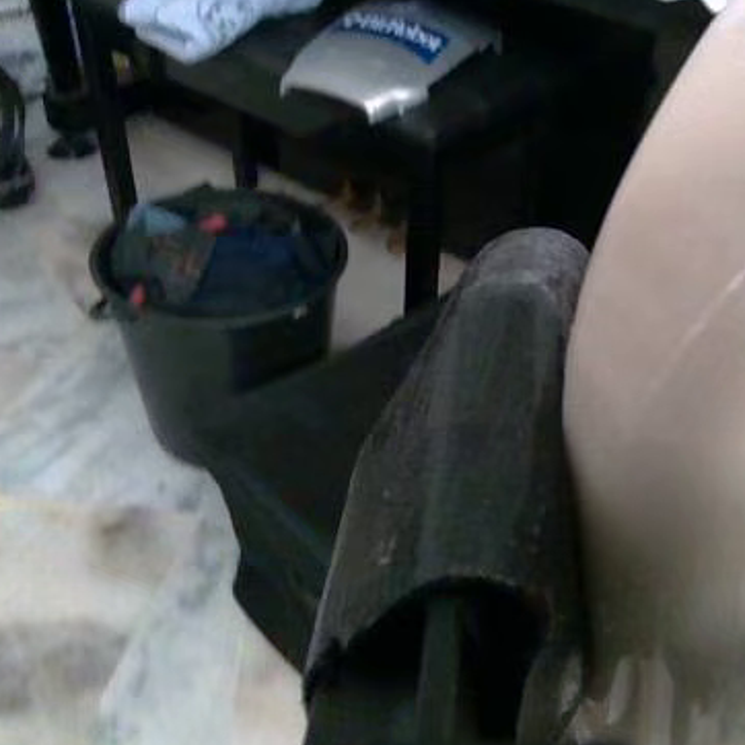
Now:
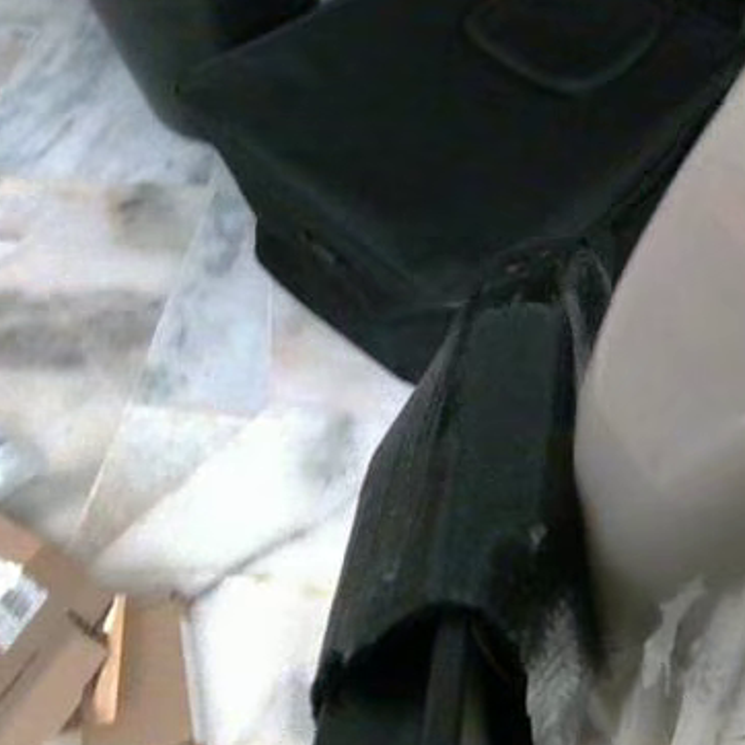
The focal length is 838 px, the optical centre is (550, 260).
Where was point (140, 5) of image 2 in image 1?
[170, 343]
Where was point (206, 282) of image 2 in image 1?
[177, 619]
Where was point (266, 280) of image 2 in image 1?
[240, 620]
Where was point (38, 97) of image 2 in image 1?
[45, 415]
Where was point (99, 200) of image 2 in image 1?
[83, 522]
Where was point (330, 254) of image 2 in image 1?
[316, 600]
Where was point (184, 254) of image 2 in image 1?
[159, 585]
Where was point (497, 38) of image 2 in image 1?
hidden
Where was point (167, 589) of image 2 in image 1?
out of view
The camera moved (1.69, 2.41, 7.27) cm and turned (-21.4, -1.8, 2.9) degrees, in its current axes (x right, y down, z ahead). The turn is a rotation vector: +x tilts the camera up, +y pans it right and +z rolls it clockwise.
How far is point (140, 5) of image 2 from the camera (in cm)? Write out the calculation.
Same point in image 1: (170, 343)
Lens distortion: small
Corrected for the turn = (170, 343) rotated by (21.4, 1.8, -2.9) degrees = (188, 44)
Parallax in x = 188 − 140 = 48 px
Pixels from centre = 188 − 550 = -362 px
Depth = (focal length × move right − pixels from centre × move ahead) / parallax = (838 × 1.69 − (-362) × 7.27) / 48 = (1416.22 − (-2631.74)) / 48 = 4047.96 / 48 = 84.3 cm
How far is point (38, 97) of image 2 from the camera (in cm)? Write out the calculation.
Same point in image 1: (45, 415)
Lens distortion: small
Corrected for the turn = (45, 415) rotated by (21.4, 1.8, -2.9) degrees = (83, 123)
Parallax in x = 83 − 38 = 45 px
Pixels from centre = 83 − 550 = -467 px
Depth = (focal length × move right − pixels from centre × move ahead) / parallax = (838 × 1.69 − (-467) × 7.27) / 45 = (1416.22 − (-3395.09)) / 45 = 4811.31 / 45 = 106.9 cm
